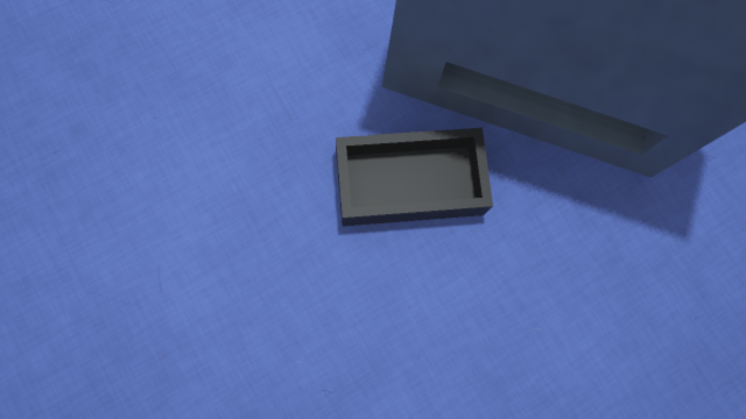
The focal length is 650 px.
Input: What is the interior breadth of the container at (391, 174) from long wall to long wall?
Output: ~0.031 meters
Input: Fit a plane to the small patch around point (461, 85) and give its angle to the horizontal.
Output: ~0°
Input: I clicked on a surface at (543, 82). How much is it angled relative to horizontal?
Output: ~90°
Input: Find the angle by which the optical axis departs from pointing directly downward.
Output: ~14°
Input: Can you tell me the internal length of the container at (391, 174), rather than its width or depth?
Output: ~0.064 meters
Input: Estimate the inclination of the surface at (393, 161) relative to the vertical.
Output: ~90°
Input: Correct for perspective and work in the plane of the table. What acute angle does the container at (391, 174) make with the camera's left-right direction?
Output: ~5°
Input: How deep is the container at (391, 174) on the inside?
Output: ~0.016 meters
